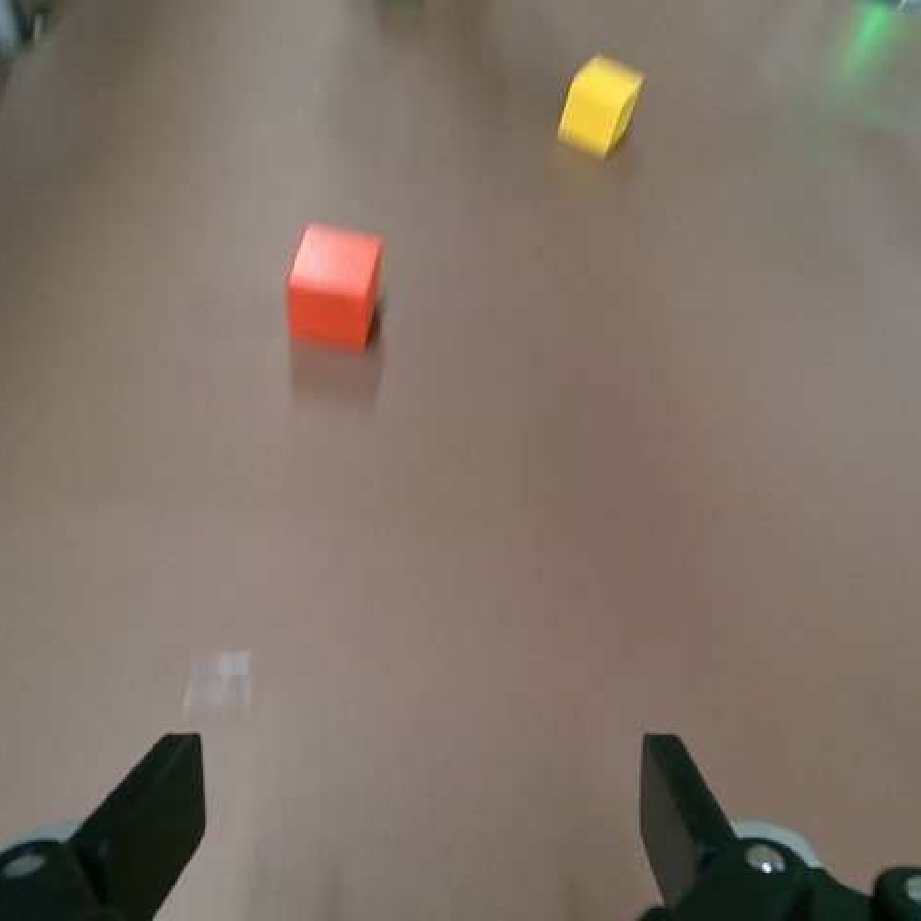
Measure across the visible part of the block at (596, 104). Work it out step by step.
Real span: about 5.7 cm
Opposite edges: (567, 91), (628, 119)
Span in the image = sqrt((628 - 567)^2 + (119 - 91)^2) = 67 px
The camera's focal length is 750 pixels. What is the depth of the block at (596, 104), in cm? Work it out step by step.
Depth = focal length * real span / span in the image = 750 * 5.7 / 67 = 63.8 cm
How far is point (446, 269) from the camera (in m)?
0.537
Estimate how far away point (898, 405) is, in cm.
53.5
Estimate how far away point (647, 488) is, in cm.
45.7
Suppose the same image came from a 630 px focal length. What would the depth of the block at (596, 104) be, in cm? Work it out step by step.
Depth = focal length * real span / span in the image = 630 * 5.7 / 67 = 53.6 cm
